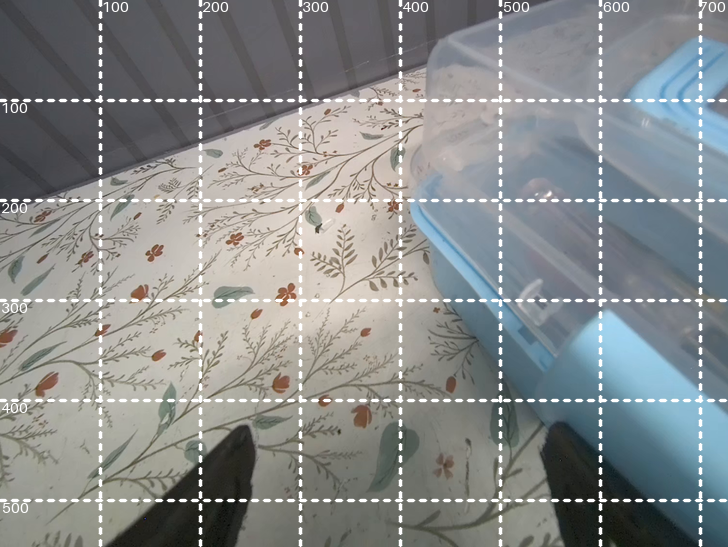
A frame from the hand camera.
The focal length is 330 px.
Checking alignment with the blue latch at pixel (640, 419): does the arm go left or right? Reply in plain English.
I'm going with right.

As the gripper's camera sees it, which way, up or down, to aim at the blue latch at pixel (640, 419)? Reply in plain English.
Camera frame says up.

